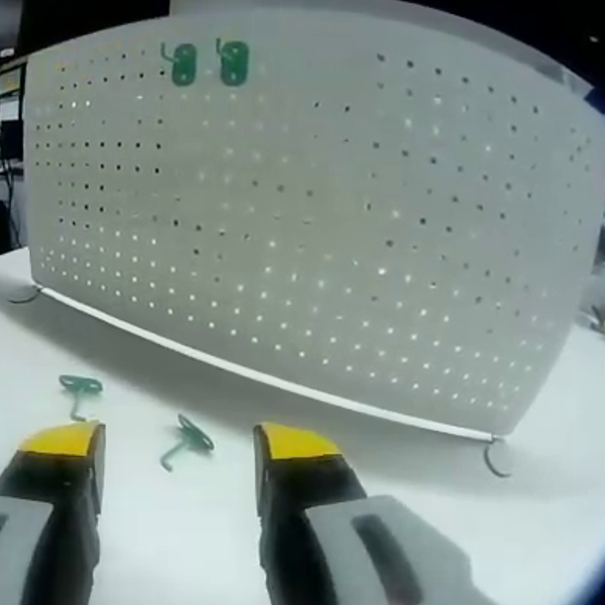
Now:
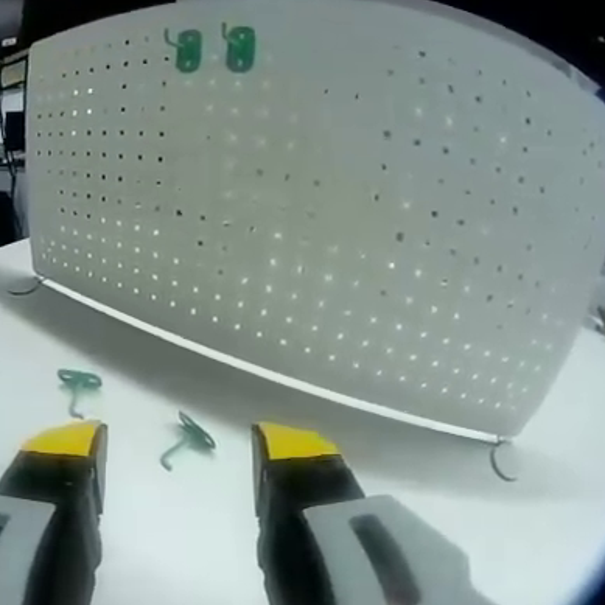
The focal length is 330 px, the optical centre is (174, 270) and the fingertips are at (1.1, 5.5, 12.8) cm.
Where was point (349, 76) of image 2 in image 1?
[340, 89]
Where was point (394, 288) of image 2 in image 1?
[385, 293]
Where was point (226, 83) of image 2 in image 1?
[221, 96]
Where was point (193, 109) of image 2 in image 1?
[189, 122]
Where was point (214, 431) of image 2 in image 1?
[213, 433]
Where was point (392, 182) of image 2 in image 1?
[383, 192]
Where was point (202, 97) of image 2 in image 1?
[198, 110]
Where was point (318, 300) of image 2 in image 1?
[311, 306]
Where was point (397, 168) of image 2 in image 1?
[387, 178]
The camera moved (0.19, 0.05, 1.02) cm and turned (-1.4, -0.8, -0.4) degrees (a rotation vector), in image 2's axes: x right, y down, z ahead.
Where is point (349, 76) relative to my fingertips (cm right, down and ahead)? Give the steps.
Match in image 1: (340, 89)
Lens distortion: too large to triangulate
Depth by eye: about 19.8 cm
Right of the camera: about 13.6 cm
Down from the camera: about -15.1 cm
Offset = (right, down, depth) - fingertips = (13.6, -15.1, 19.8) - (1.1, 5.5, 12.8) = (12.5, -20.6, 7.0) cm
If I closed now, would that point be between the fingertips? no
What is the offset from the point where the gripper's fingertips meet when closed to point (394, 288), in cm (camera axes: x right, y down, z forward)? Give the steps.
Match in image 1: (385, 293)
Lens distortion: too large to triangulate
Depth by eye: about 23.3 cm
Right of the camera: about 18.5 cm
Down from the camera: about 1.5 cm
Offset = (right, down, depth) - fingertips = (18.5, 1.5, 23.3) - (1.1, 5.5, 12.8) = (17.4, -4.0, 10.5) cm
If I closed now, would that point be between the fingertips? no
